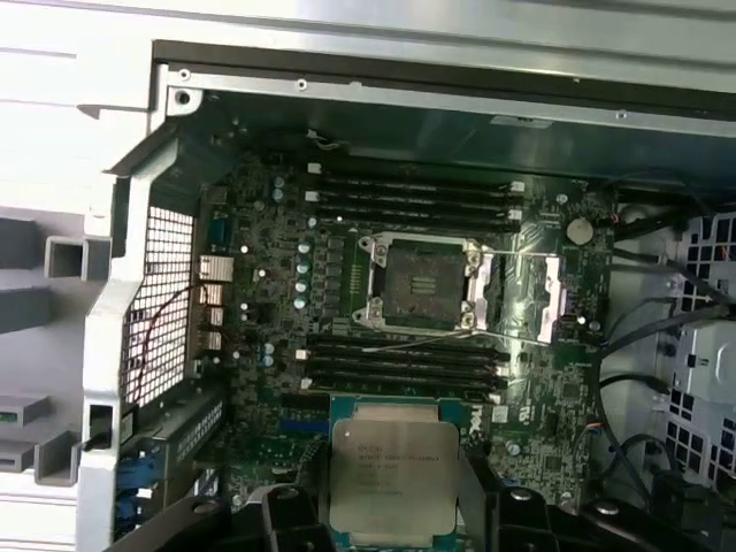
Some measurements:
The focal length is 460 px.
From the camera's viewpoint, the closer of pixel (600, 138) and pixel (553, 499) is pixel (600, 138).
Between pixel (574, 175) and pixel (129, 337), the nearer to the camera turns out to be pixel (129, 337).
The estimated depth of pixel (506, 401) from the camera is 0.35 m.
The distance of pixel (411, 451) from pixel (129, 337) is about 0.14 m.
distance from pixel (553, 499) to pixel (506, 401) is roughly 0.09 m
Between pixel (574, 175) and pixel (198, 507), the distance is 0.34 m.
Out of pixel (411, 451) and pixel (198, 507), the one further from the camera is pixel (411, 451).
